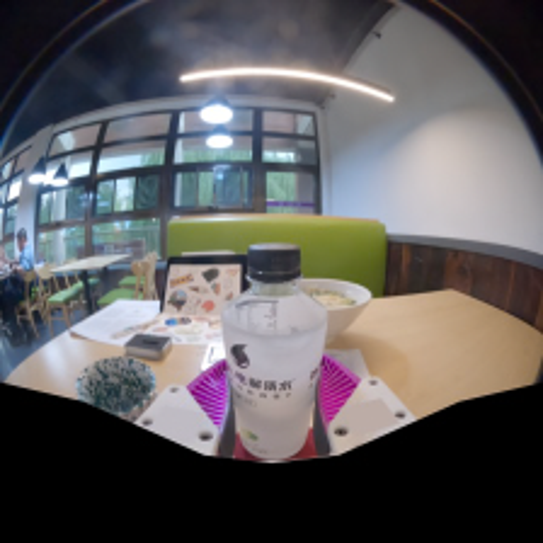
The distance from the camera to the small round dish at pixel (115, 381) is 0.15 m.
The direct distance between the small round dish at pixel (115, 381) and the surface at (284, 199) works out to 3.21 m.
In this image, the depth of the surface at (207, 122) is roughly 2.55 m.
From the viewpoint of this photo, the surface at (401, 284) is 1.08 m away.
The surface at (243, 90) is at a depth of 2.31 m.
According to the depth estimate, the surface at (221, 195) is 2.87 m from the camera.
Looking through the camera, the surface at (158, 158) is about 2.48 m away.
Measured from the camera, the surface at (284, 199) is 3.11 m away.
